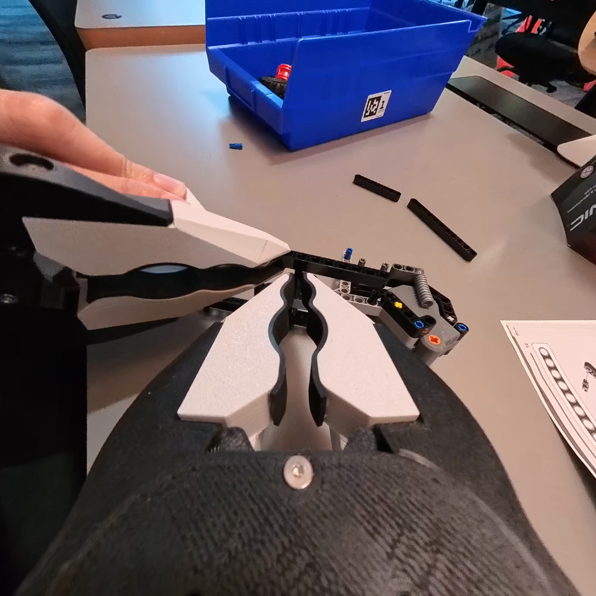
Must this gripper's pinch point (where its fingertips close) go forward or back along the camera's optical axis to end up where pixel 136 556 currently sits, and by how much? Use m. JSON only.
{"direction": "back", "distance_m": 0.113}

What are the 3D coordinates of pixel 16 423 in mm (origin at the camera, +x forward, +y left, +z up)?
(141, 159, -71)

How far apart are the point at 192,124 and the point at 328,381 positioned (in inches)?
15.44

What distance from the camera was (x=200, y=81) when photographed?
406 mm

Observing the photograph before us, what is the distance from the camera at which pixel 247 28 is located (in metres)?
0.347

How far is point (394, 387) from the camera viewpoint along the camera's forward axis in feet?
0.232

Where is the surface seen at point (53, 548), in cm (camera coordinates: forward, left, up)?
(4.3, 4.2, -4.3)

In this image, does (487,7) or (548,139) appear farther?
(487,7)

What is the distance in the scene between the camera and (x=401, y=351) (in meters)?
0.082

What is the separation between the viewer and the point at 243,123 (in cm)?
34.3

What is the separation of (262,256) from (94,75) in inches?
20.51

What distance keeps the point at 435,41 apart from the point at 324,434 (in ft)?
1.417

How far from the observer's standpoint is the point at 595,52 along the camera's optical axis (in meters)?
0.277

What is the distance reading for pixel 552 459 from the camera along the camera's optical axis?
15.0cm

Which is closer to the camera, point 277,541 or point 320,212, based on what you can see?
point 277,541

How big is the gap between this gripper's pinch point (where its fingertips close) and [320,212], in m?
0.129

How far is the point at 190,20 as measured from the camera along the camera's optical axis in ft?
1.648

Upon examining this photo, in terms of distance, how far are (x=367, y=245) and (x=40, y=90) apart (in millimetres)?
2964

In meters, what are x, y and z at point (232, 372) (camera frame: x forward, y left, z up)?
(0.075, 0.020, -0.022)

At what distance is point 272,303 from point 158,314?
0.066 meters

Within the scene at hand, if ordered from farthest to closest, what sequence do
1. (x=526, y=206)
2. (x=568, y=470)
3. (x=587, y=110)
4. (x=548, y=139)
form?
(x=587, y=110)
(x=548, y=139)
(x=526, y=206)
(x=568, y=470)

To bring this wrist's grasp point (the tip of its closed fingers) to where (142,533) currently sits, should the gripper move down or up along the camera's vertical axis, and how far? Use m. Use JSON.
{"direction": "down", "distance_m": 0.054}

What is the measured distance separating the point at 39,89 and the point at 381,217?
298.5 centimetres

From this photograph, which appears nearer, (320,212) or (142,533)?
(142,533)

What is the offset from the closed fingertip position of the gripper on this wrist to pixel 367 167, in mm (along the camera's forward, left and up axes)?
(152, -85, 144)

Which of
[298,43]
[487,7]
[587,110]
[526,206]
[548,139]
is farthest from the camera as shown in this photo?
[487,7]

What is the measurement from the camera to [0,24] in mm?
2511
